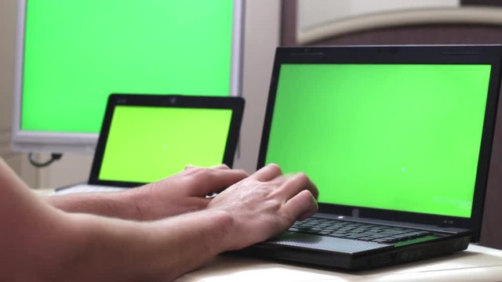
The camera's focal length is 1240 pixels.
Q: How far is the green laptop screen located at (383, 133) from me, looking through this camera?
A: about 1.9 m
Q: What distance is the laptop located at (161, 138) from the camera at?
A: about 2.2 m
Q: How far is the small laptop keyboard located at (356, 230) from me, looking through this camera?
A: about 1.7 m
